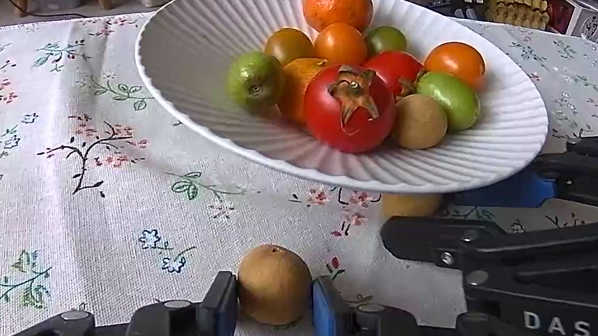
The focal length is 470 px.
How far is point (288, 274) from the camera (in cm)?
14.3
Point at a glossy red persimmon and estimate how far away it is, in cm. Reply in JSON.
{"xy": [347, 108], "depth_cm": 17.5}
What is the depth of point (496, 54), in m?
0.251
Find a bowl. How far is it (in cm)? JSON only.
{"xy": [187, 61], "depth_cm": 22.2}
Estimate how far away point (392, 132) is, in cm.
20.1
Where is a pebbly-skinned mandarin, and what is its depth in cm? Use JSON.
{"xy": [339, 1], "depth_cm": 25.0}
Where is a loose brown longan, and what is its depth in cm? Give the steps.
Pixel: (274, 283)
Edge pixels: (268, 325), (278, 245)
Size in pixels = sqrt((278 - 268)^2 + (325 - 245)^2) = 81 px
Actual size ≈ 2.6 cm
Depth = focal length * actual size / size in pixels = 470 * 2.6 / 81 = 15.1 cm
